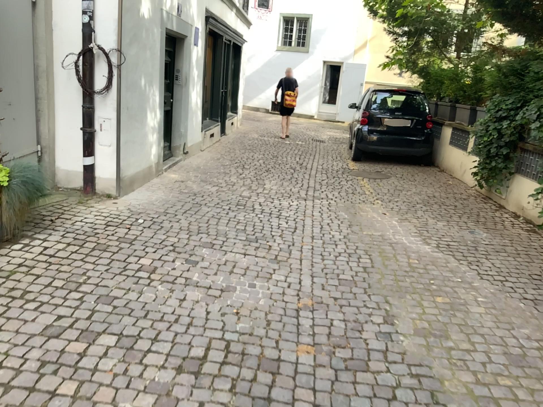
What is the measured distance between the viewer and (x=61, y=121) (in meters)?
4.73

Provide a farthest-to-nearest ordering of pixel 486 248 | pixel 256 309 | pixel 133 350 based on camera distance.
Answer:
1. pixel 486 248
2. pixel 256 309
3. pixel 133 350

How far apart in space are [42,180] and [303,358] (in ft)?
7.91

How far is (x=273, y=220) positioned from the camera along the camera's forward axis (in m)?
4.79

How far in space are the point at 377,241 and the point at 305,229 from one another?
2.39ft

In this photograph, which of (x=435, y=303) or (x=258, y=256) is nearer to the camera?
(x=435, y=303)

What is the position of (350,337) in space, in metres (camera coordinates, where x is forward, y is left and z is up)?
(2.68, -0.49, -0.79)

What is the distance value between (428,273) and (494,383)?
1426 millimetres

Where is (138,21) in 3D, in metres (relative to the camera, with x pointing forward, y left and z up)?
(4.66, 1.33, 1.88)

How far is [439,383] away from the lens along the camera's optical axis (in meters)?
2.30

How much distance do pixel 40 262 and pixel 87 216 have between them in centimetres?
108

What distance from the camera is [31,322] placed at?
2.46m

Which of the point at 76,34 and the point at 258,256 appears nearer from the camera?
the point at 258,256

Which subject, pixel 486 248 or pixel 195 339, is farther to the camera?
pixel 486 248

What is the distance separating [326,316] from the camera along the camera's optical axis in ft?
9.52

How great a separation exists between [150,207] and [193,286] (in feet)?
5.80

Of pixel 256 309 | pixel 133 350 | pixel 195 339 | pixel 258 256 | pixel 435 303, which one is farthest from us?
pixel 258 256

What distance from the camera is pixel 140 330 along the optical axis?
2494mm

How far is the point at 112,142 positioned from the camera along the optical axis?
15.4 ft

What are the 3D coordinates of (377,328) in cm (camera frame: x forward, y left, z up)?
(279, -68, -77)

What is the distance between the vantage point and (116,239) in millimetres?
3707

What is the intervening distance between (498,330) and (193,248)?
2.29 meters

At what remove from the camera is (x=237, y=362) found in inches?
91.4
